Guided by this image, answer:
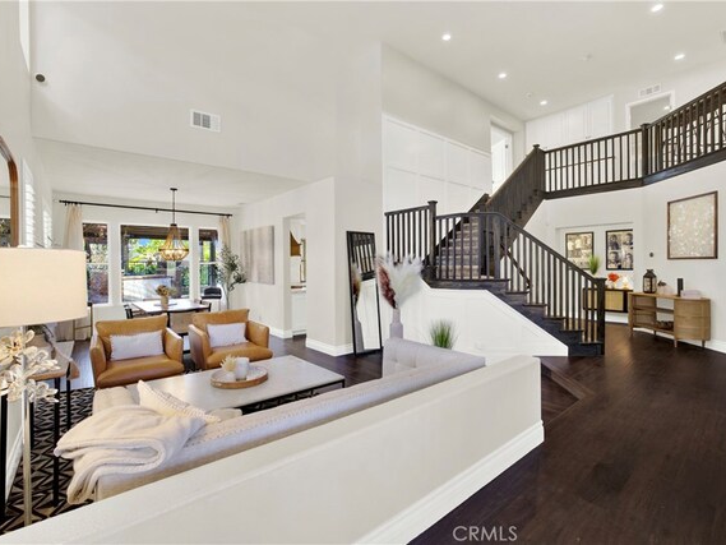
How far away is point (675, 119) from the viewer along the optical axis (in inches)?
239

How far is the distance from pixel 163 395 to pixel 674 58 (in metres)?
9.69

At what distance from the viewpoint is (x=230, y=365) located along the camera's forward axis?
3.16 meters

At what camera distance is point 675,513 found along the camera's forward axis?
6.63 feet

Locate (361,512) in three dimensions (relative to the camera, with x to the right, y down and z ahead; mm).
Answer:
(-5, 1031, 1582)

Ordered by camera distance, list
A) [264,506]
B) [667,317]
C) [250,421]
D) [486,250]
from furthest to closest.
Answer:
[667,317]
[486,250]
[250,421]
[264,506]

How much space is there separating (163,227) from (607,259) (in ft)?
31.3

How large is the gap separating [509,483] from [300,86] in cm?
553

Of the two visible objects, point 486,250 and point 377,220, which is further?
point 377,220

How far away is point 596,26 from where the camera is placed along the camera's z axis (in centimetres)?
595

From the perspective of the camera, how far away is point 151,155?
14.2ft

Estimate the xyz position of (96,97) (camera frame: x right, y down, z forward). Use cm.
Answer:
(-286, -187, 399)

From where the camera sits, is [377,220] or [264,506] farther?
[377,220]

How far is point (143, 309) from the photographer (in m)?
5.92

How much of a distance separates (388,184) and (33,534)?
5919 millimetres

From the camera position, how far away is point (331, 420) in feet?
5.66

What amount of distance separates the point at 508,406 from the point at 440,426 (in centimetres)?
75

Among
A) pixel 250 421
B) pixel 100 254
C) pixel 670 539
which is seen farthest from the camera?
pixel 100 254

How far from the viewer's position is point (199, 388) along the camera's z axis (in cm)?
302

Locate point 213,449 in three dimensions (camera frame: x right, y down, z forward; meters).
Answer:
(-0.56, 0.66, 1.39)

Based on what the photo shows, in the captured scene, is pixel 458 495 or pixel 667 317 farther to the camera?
pixel 667 317

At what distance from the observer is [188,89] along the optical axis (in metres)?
4.54

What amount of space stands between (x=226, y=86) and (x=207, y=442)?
475 centimetres
